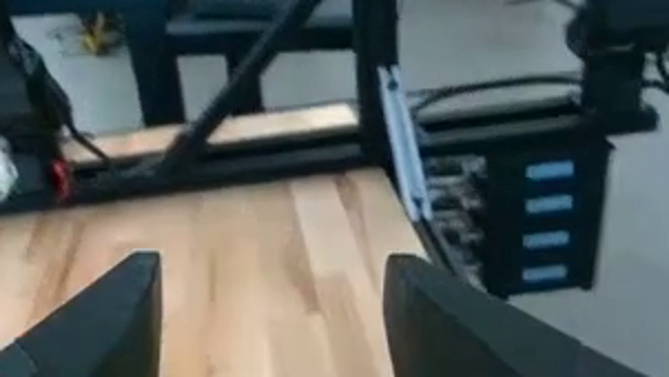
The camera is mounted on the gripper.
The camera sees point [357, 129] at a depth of 782mm.
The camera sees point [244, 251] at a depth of 635mm.
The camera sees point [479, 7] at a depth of 3907mm.
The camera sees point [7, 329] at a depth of 552mm.
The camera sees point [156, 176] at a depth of 724mm.
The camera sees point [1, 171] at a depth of 744mm.
